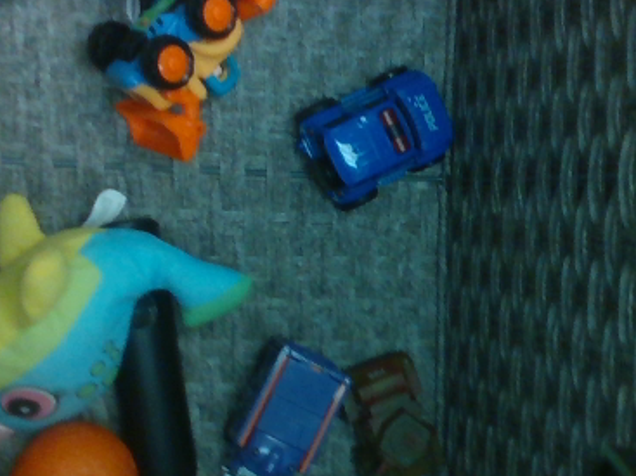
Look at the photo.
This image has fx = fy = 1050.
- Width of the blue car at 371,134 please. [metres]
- about 0.057 metres
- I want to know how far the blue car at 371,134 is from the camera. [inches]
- about 23.6 inches
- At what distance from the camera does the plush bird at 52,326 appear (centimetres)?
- about 53.8 centimetres
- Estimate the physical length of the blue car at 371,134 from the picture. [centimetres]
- about 8.5 centimetres
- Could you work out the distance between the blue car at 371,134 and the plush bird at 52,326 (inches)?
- about 8.1 inches
